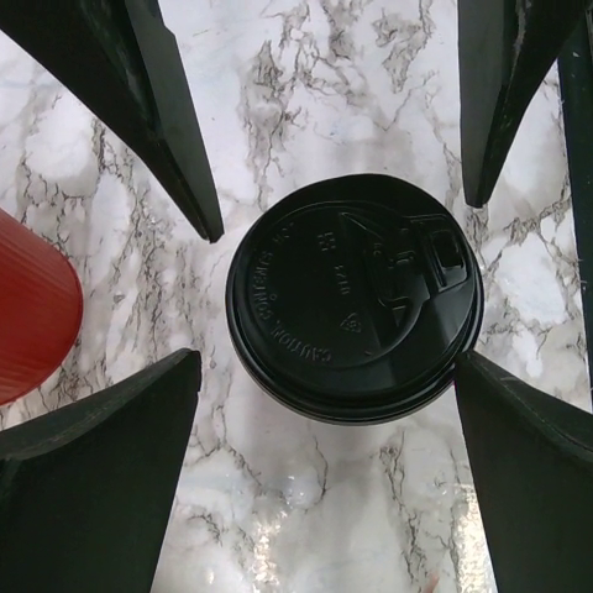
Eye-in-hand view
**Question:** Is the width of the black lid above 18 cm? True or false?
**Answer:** False.

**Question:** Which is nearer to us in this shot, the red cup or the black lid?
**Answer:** The black lid.

